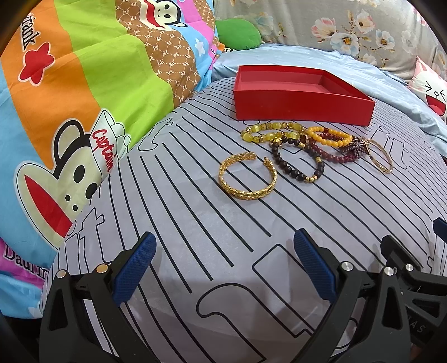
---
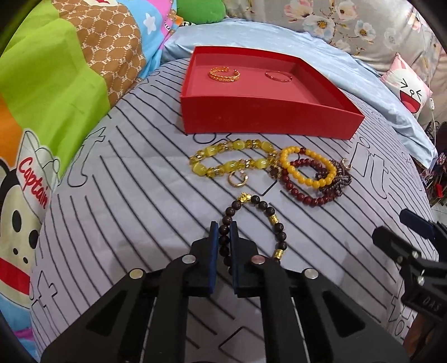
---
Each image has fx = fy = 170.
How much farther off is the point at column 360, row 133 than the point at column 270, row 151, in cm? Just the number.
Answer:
5.2
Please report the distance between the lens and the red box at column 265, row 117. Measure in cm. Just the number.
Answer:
17.2
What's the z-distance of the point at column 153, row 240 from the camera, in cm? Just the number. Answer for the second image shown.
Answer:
12.4
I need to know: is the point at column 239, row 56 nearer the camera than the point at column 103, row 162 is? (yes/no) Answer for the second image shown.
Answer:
No
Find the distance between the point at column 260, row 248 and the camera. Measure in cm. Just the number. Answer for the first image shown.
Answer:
12.2
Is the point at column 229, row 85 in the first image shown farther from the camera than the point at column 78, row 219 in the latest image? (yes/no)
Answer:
Yes
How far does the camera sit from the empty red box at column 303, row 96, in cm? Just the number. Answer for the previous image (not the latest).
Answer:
20.3
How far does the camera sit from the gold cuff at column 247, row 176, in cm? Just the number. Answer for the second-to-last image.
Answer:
17.5
